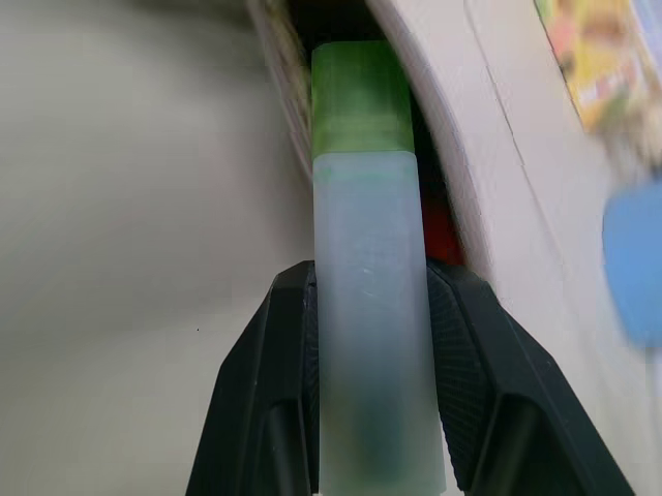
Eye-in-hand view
| nearer the camera, the point at x=602, y=282 or the pale mint highlighter seen at x=367, y=311 | pale mint highlighter seen at x=367, y=311 |
| camera depth of the point at x=387, y=329 (cm) | 7.9 |
| true distance the point at x=602, y=282 to the pale mint highlighter seen at x=367, y=311 (cm) | 31.7 |
| camera-to-point at x=444, y=472 distance (cm) | 7.5 |
